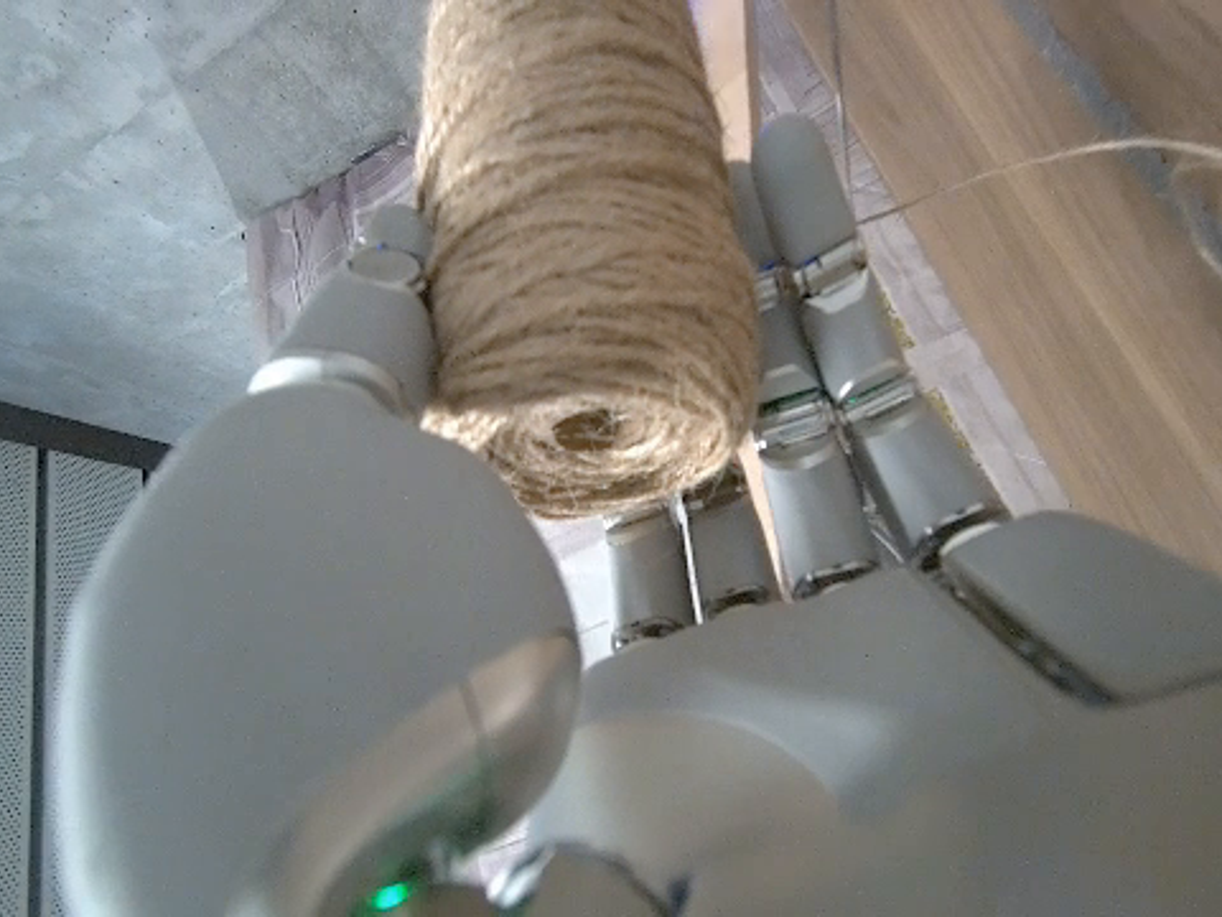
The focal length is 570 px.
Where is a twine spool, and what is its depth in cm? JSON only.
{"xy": [579, 243], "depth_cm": 8.7}
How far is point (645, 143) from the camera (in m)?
0.092
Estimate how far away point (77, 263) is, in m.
0.944
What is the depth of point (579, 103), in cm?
9.1
